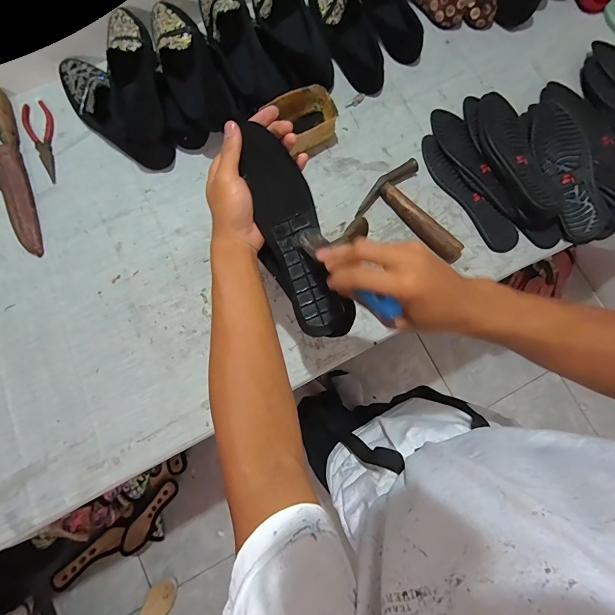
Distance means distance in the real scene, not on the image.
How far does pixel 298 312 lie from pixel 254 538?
0.735ft

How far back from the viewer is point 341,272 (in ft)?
0.98

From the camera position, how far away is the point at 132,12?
555 mm

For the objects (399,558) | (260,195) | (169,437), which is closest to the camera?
(399,558)

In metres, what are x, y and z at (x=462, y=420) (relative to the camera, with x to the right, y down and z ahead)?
(0.221, 0.160, 0.496)

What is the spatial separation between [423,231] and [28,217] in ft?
2.16

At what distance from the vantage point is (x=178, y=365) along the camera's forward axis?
542 millimetres

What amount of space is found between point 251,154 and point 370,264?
0.569ft

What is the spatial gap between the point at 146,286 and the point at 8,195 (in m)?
0.28

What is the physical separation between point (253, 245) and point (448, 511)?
0.953 feet

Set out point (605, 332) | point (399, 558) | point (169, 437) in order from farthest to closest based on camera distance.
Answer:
1. point (169, 437)
2. point (605, 332)
3. point (399, 558)

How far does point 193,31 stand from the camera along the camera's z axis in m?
0.54

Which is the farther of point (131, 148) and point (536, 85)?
point (536, 85)

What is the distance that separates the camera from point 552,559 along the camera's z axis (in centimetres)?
19.8

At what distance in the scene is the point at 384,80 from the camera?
2.070 ft

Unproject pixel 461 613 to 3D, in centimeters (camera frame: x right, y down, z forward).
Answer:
(8.4, 16.7, 19.5)

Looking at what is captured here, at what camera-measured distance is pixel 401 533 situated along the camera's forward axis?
0.27 metres

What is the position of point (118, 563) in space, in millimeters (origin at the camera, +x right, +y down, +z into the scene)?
(-707, 958, 1333)

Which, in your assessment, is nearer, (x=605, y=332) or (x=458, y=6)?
(x=605, y=332)

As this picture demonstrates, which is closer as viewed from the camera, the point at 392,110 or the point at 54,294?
the point at 54,294

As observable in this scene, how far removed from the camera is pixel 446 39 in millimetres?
641

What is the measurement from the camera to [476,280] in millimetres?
308

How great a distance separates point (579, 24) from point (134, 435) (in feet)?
3.56
